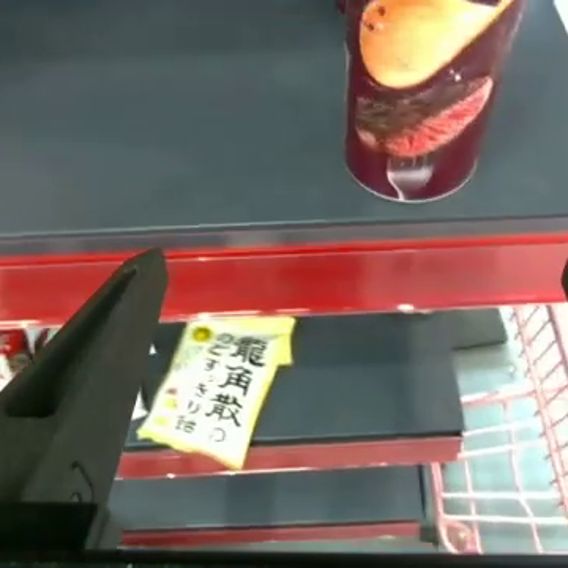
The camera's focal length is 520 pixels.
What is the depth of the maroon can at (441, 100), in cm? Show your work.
Real span ≈ 5.8 cm
Edges: (347, 100), (493, 100)
Span in the image = 493 - 347 = 146 px
Distance = focal length * real span / span in the image = 520 * 5.8 / 146 = 20.7 cm
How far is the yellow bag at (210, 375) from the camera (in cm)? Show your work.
Real span ≈ 12.5 cm
Edges: (173, 358), (263, 399)
Span in the image = sqrt((263 - 173)^2 + (399 - 358)^2) = 99 px
Distance = focal length * real span / span in the image = 520 * 12.5 / 99 = 65.7 cm
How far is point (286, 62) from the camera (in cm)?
31.1
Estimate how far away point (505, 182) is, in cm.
24.8
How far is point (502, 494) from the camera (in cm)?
95.4
